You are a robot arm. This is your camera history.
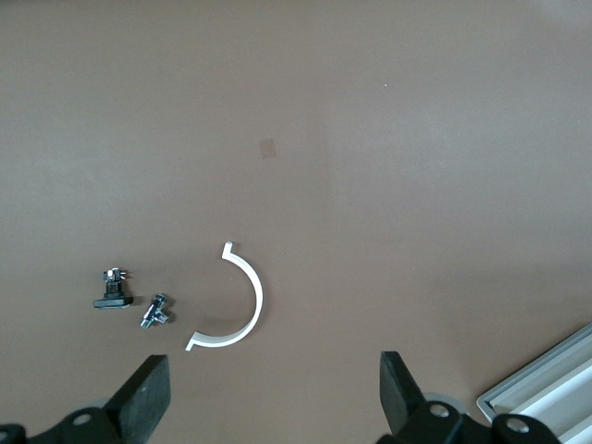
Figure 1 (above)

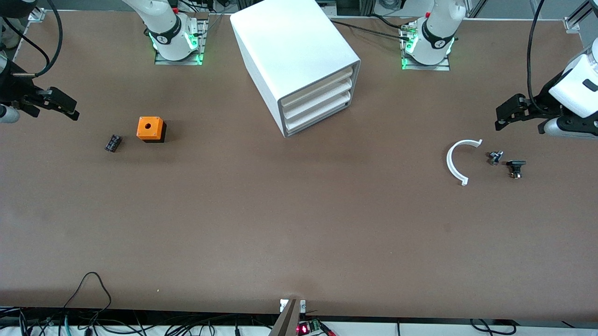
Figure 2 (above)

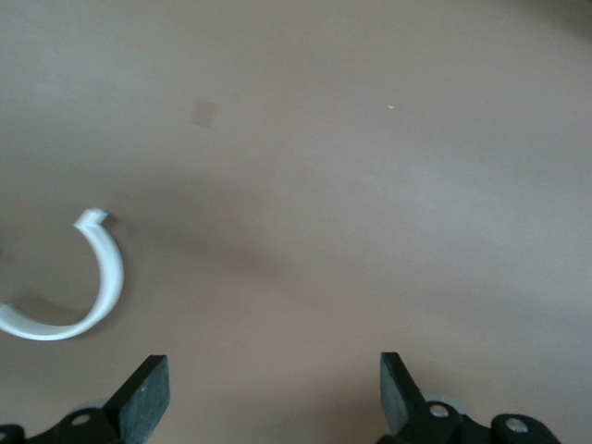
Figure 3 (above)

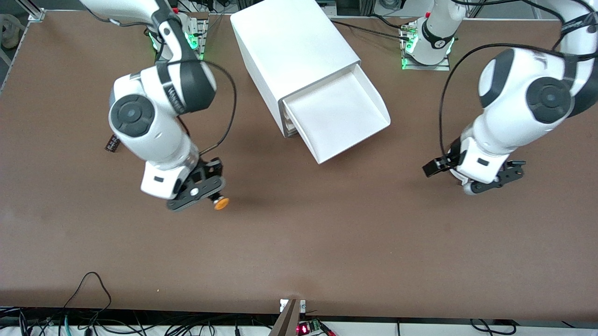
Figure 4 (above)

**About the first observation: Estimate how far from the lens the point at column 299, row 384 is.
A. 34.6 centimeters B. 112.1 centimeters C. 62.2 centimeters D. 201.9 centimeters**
C

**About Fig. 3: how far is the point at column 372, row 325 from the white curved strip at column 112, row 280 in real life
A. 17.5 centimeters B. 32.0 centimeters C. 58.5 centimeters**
B

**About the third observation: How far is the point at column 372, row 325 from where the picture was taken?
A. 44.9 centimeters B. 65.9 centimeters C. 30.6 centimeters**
A

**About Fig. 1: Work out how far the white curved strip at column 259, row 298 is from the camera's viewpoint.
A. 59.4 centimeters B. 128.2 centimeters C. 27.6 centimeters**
A

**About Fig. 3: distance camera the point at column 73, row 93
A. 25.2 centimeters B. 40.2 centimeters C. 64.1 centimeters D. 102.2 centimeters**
B

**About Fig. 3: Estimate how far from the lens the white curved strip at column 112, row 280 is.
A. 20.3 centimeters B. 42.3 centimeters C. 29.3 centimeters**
B

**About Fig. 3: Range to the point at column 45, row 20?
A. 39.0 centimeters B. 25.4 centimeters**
A

